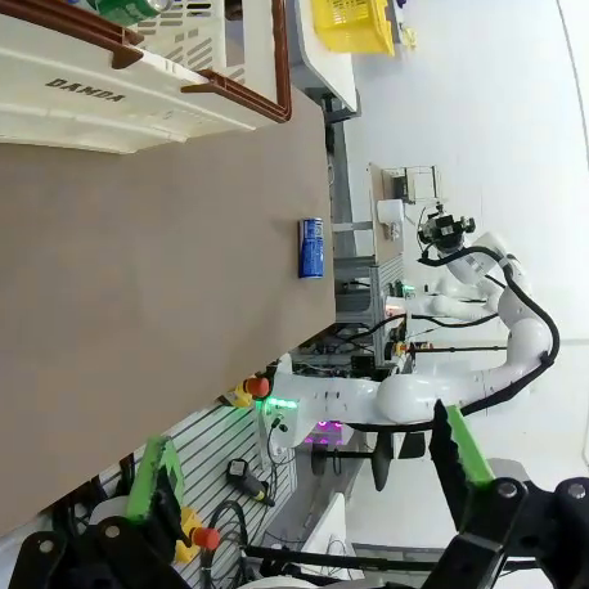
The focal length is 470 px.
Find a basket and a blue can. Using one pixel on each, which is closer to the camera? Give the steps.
Basket: at (351, 26), depth: about 132.9 cm
Blue can: at (311, 228), depth: about 101.5 cm
Comparison: 101.5 < 132.9
Closer to the camera: blue can
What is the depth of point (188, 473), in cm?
85.7
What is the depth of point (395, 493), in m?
4.15
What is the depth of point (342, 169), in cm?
455.0
